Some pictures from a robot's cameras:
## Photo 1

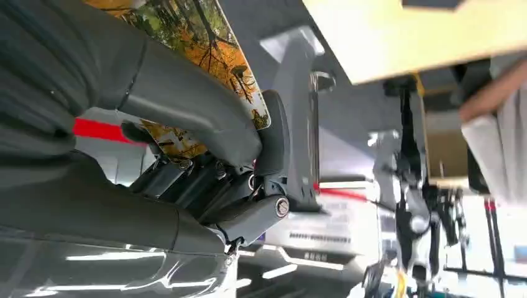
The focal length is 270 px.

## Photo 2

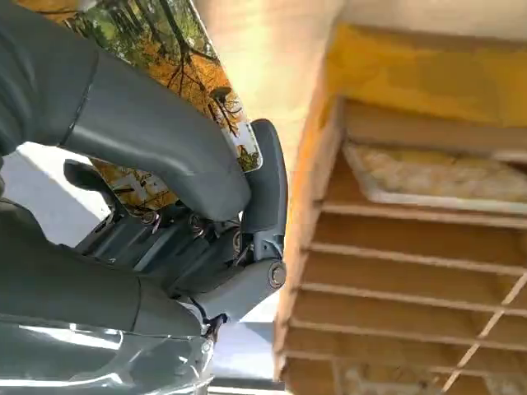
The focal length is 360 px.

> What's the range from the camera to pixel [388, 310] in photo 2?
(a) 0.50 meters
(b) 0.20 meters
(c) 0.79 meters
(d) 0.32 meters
(b) 0.20 meters
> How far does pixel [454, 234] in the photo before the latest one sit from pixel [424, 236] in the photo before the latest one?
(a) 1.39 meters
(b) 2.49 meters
(b) 2.49 meters
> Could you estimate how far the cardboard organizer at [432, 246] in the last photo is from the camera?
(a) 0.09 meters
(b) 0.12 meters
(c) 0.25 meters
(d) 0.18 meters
(d) 0.18 meters
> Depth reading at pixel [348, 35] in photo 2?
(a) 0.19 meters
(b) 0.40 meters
(a) 0.19 meters
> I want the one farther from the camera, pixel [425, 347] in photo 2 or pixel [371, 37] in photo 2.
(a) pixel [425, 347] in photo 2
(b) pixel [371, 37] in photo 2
(a) pixel [425, 347] in photo 2
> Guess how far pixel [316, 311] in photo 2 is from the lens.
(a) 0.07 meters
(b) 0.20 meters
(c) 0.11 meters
(b) 0.20 meters
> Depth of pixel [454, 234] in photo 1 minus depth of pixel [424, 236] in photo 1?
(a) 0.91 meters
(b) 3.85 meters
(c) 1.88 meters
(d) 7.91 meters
(c) 1.88 meters
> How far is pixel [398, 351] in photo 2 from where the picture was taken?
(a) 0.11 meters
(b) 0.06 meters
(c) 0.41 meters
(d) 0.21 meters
(d) 0.21 meters
